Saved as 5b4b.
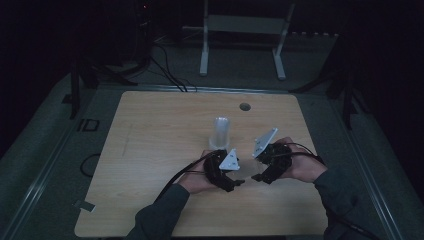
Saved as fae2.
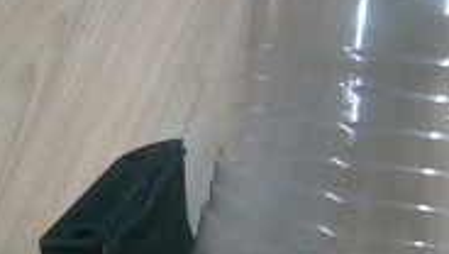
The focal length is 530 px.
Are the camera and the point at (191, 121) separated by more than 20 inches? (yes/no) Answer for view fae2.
No.
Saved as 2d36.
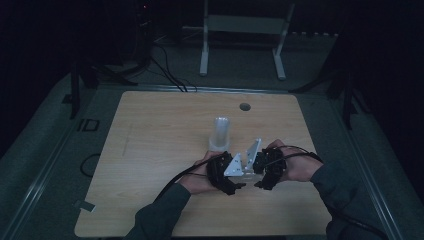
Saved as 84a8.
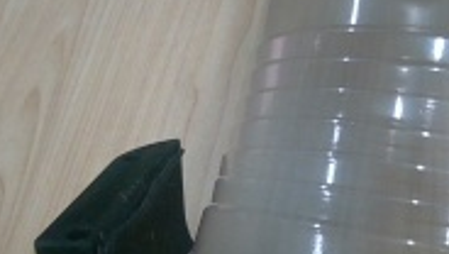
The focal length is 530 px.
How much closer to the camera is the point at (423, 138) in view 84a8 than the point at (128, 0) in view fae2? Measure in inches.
9.0 inches.
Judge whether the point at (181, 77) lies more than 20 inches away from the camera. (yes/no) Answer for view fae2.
No.
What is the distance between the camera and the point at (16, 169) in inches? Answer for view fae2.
9.8 inches.
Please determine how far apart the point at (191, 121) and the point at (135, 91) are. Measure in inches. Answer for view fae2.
1.4 inches.
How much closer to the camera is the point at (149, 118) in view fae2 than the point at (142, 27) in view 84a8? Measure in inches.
1.8 inches.
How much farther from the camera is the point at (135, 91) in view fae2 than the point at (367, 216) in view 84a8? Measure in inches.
7.5 inches.
